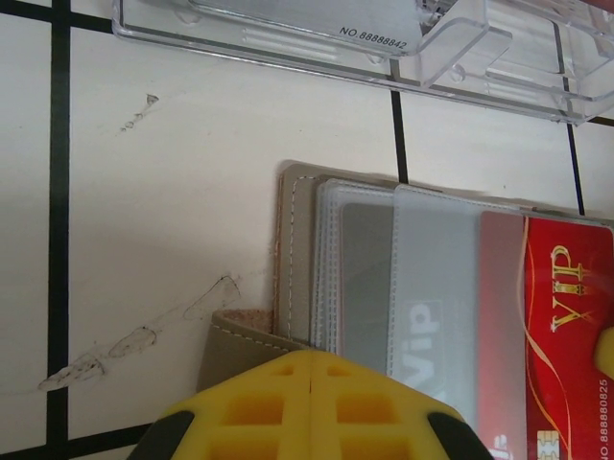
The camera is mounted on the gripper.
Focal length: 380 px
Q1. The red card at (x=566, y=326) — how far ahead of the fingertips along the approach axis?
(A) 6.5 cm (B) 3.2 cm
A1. (B) 3.2 cm

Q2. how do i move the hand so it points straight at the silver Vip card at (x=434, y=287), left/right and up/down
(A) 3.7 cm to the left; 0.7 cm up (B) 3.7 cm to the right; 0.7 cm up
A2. (B) 3.7 cm to the right; 0.7 cm up

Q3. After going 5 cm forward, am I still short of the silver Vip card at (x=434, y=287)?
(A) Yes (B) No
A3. (B) No

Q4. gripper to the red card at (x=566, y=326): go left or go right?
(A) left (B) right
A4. (B) right

